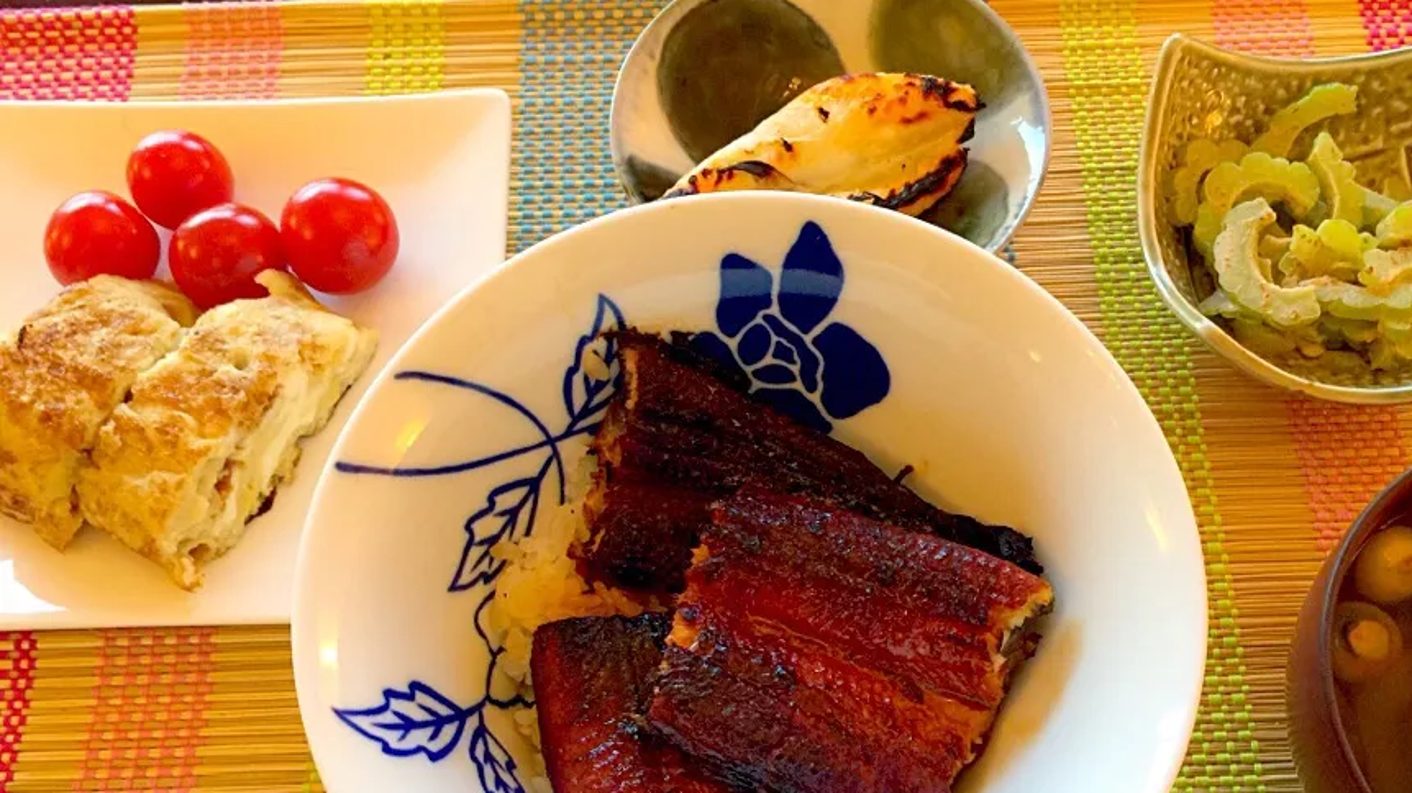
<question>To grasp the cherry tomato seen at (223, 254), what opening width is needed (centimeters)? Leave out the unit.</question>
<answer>2.2</answer>
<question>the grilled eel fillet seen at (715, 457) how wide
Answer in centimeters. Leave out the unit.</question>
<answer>4.3</answer>
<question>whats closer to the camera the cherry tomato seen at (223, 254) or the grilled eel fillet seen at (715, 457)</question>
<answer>grilled eel fillet</answer>
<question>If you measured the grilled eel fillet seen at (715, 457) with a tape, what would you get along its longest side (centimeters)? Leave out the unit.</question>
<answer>8.6</answer>
